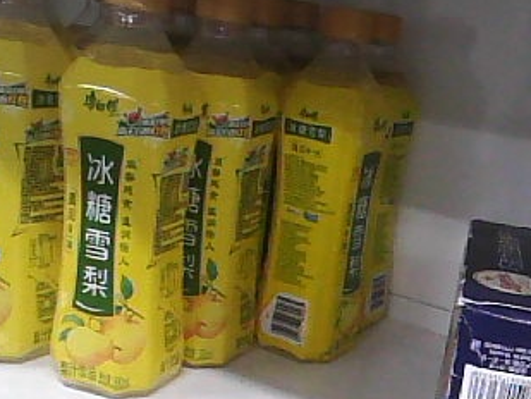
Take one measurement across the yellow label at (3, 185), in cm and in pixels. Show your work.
Physical size ≈ 17.3 cm
Edges: (3, 33), (3, 360)
Apparent size = 360 − 33 = 327 px
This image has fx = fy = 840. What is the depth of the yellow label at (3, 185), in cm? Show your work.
Distance = focal length × physical size / apparent size = 840 × 17.3 / 327 = 44.4 cm
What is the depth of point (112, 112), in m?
0.403
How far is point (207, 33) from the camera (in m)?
0.464
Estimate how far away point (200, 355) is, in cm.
50.3
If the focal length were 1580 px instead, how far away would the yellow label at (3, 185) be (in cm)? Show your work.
Distance = focal length × physical size / apparent size = 1580 × 17.3 / 327 = 83.6 cm
